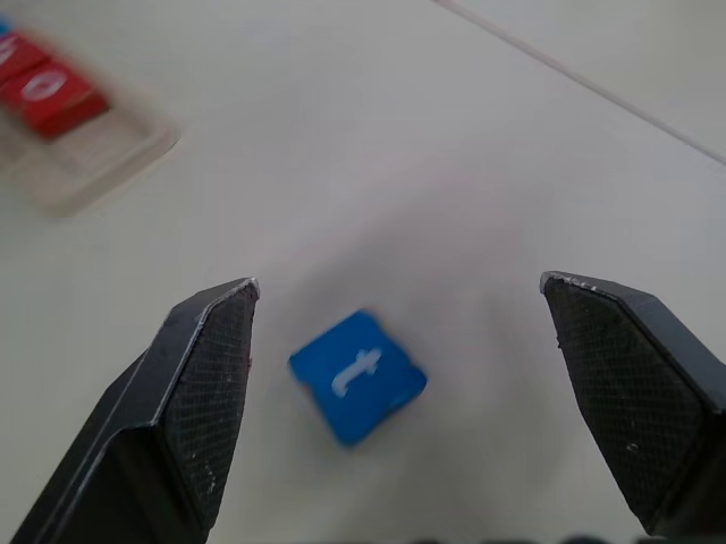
(1) Camera-to-block near 359,374 range, in cm?
Solution: 12.7
(2) 1.6 centimeters wide hole, the block near 359,374 pass or not
Solution: no
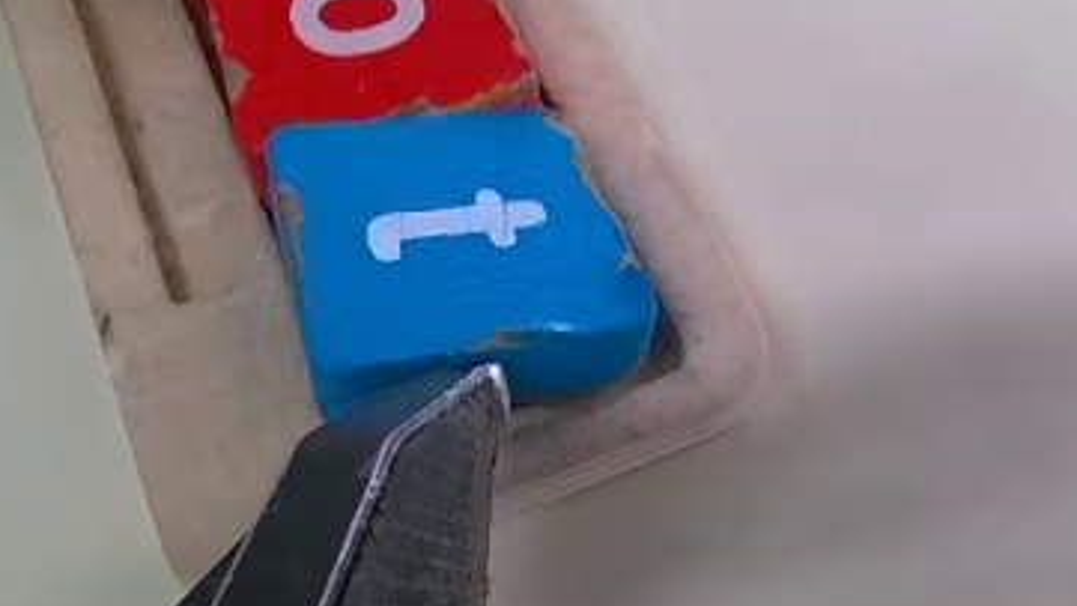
(3) Camera-to-block near 451,243 range, in cm?
Solution: 10.9
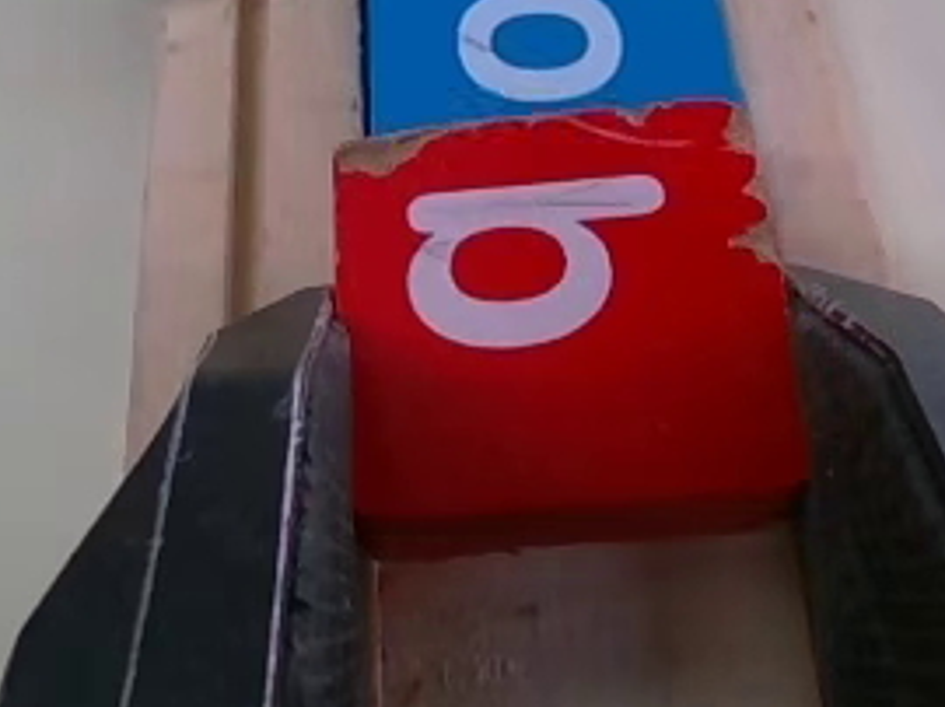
(4) Camera-to-block near 561,281 range, in cm?
Solution: 9.5
